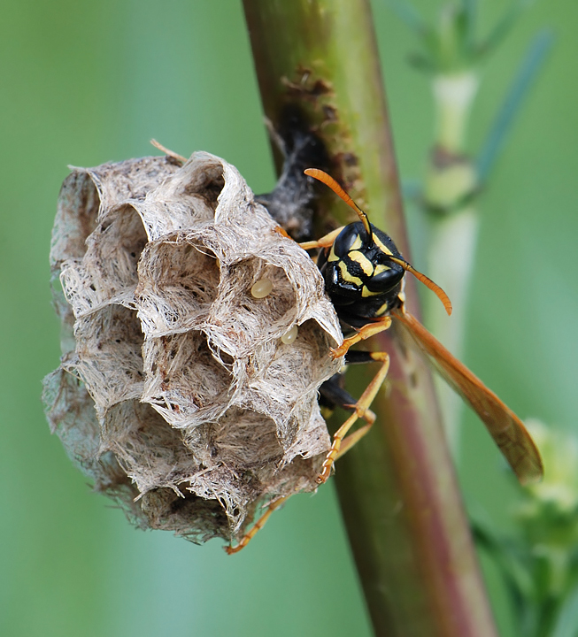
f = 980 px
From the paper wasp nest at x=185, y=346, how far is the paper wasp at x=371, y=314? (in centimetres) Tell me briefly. The paper wasp nest at x=185, y=346 and the paper wasp at x=371, y=314 are 0.9 centimetres apart.
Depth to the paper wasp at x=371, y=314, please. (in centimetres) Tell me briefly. From the viewpoint of this photo, the paper wasp at x=371, y=314 is 4.8 centimetres away.
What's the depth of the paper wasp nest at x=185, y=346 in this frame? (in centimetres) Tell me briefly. The depth of the paper wasp nest at x=185, y=346 is 4.6 centimetres.
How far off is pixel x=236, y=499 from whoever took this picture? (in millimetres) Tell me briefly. The camera is separated from pixel x=236, y=499 by 44 millimetres.
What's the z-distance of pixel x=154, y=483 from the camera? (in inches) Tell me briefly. The distance from the camera to pixel x=154, y=483 is 1.7 inches.
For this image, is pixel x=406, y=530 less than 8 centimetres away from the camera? yes
